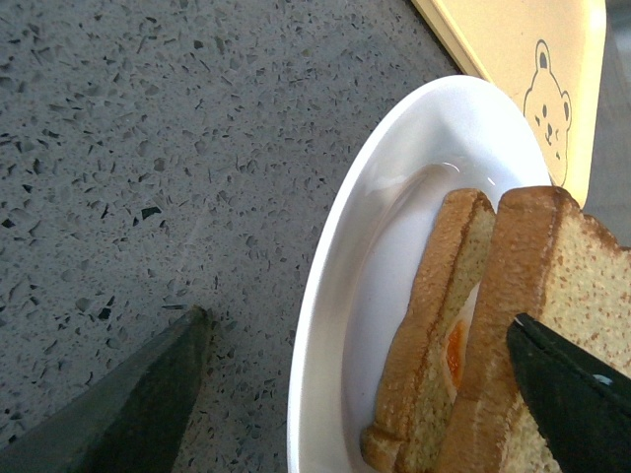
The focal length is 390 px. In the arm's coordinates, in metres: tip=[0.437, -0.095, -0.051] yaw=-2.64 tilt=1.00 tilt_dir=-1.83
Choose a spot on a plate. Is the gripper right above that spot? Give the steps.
Plate: at (335, 297)
Where the gripper would land: (341, 323)
Error right in the picture ≈ -0.008 m
Error up in the picture ≈ 0.007 m
Picture right, in the arm's axes = (cos(yaw), sin(yaw)) = (cos(-2.64), sin(-2.64)) = (-0.877, -0.481)
Picture up, in the arm's axes = (-sin(yaw), cos(yaw)) = (0.481, -0.877)
Move = error right * picture right + error up * picture up = -0.008 * (-0.877, -0.481) + 0.007 * (0.481, -0.877) = (0.010, -0.002) m
New position = tip + move = (0.437, -0.095) + (0.010, -0.002) = (0.447, -0.097) m
Distance to move = sqrt(0.010^2 + (-0.002)^2) = 0.010 m
Lined up (within 0.02 m)? 0.010 < 0.02, so yes
